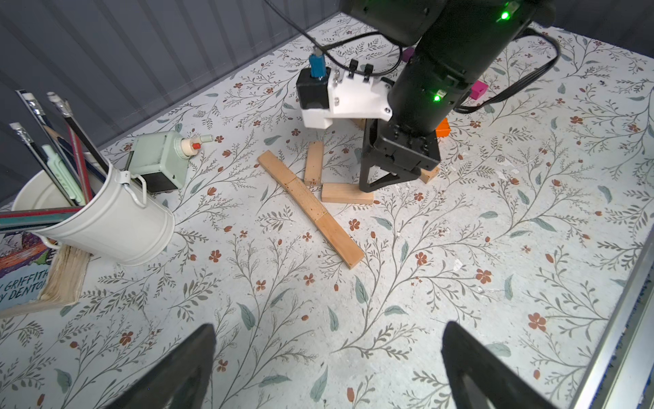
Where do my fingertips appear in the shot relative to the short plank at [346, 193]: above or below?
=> Below.
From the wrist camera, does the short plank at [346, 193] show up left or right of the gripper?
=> Right.
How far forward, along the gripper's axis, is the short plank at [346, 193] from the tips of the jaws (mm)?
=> About 244 mm.
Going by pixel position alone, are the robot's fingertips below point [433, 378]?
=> No.
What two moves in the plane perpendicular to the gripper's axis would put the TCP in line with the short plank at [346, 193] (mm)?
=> Right by 29 mm, down by 51 mm.
